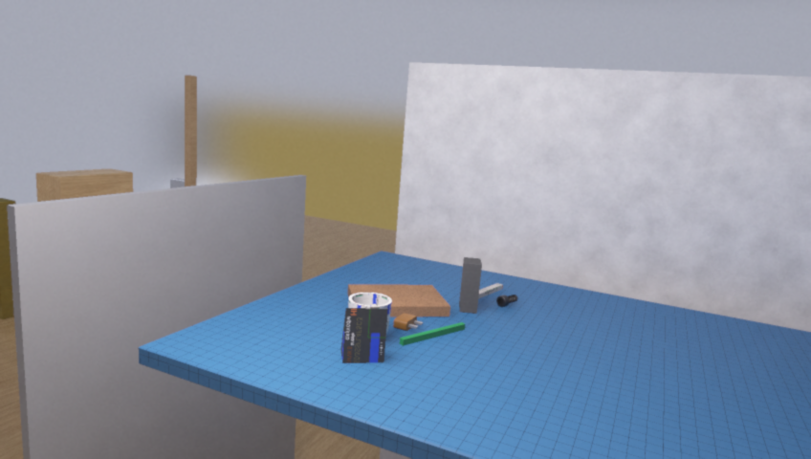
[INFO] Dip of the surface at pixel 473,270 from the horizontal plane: 90°
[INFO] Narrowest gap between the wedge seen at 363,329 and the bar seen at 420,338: 0.043 m
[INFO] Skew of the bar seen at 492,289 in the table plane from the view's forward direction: 37°
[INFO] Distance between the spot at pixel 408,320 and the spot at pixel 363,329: 0.169 m
